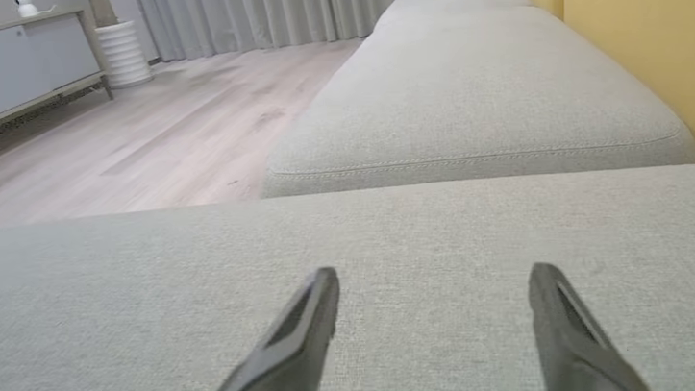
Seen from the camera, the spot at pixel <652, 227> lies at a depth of 276 mm.
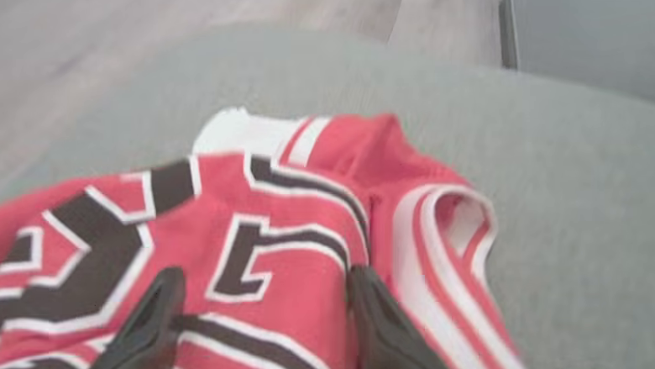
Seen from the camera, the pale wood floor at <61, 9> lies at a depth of 1050 mm.
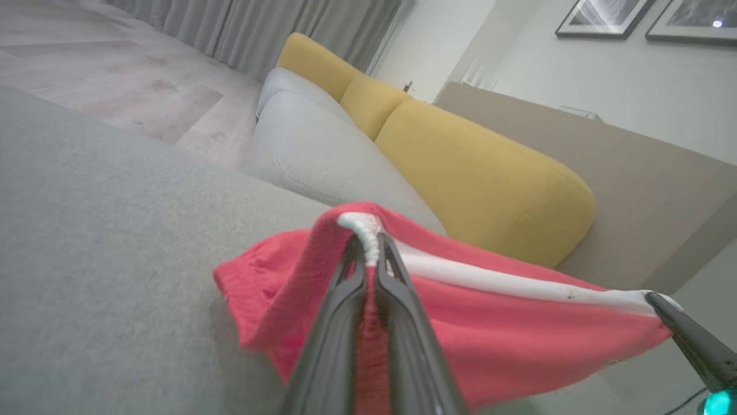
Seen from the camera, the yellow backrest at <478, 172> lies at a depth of 906 mm.
